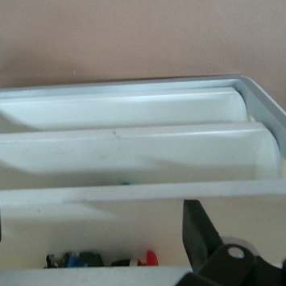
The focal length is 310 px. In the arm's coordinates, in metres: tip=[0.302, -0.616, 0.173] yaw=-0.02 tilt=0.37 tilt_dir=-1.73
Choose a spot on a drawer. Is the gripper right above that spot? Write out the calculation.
Drawer: pixel (117, 144)
Going straight down, the gripper lands at: (92, 217)
Offset right in the picture ≈ 0.010 m
Offset up in the picture ≈ -0.013 m (measured parallel to the ground, though from here the point appears above the landing spot)
Picture right, in the arm's axes = (cos(yaw), sin(yaw)) = (cos(-0.02), sin(-0.02)) = (1.000, -0.020)
Picture up, in the arm's axes = (-sin(yaw), cos(yaw)) = (0.020, 1.000)
Move = offset right × picture right + offset up × picture up = 0.010 × (1.000, -0.020) + (-0.013) × (0.020, 1.000) = (0.010, -0.013) m
Goal = tip + move = (0.302, -0.616) + (0.010, -0.013) = (0.312, -0.629) m
Distance to move = √(0.010² + (-0.013)²) = 0.016 m
Lined up (within 0.02 m)? 0.016 < 0.02, so yes
